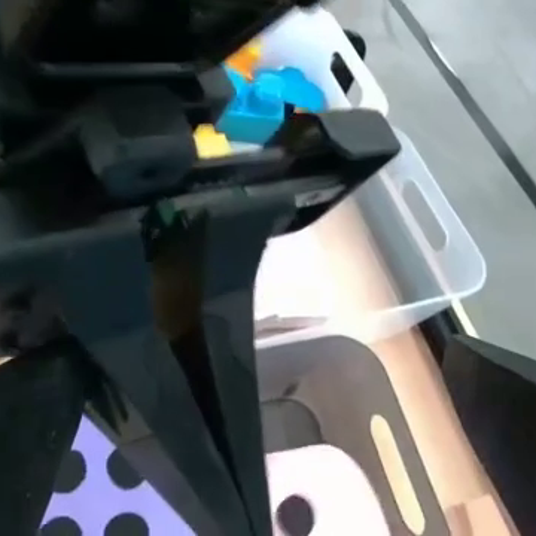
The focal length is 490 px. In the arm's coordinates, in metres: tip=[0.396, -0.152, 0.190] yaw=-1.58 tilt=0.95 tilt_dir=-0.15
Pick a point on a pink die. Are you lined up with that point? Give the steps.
Pink die: at (322, 492)
Going straight down, the gripper lands at: (268, 358)
Offset right in the image ~ 0.055 m
Offset up in the image ~ -0.010 m
Image right, in the arm's axes = (cos(yaw), sin(yaw)) = (cos(-1.58), sin(-1.58)) = (-0.009, -1.000)
Image up, in the arm's axes = (-sin(yaw), cos(yaw)) = (1.000, -0.009)
Move = offset right * image right + offset up * image up = 0.055 * (-0.009, -1.000) + (-0.010) * (1.000, -0.009) = (-0.010, -0.055) m
Goal = tip + move = (0.396, -0.152) + (-0.010, -0.055) = (0.386, -0.207) m
Length of the move = sqrt((-0.010)**2 + (-0.055)**2) = 0.056 m
Lined up (within 0.02 m)? 0.056 >= 0.02, so no
